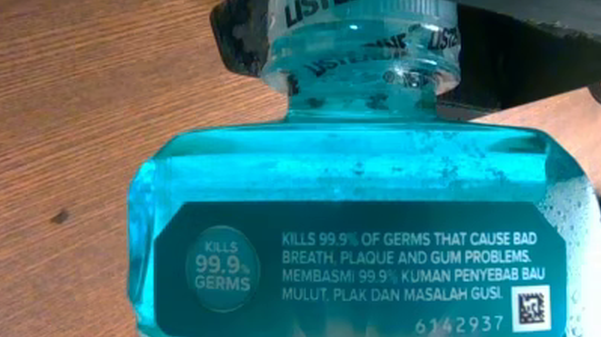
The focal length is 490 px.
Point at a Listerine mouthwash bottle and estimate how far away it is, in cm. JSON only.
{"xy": [369, 286], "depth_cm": 6.5}
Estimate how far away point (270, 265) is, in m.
0.066
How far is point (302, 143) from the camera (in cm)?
6.9
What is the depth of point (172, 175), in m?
0.070
